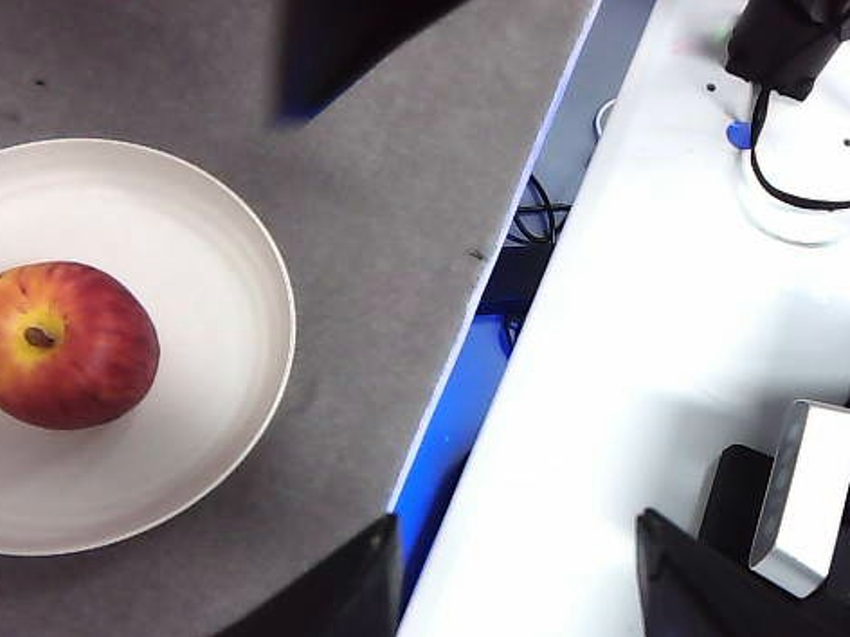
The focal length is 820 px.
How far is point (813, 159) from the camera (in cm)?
51.2
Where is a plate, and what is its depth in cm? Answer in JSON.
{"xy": [123, 209], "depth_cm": 40.9}
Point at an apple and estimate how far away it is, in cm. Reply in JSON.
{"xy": [60, 344], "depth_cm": 33.2}
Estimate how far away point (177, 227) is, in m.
0.41
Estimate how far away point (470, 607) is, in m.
0.40
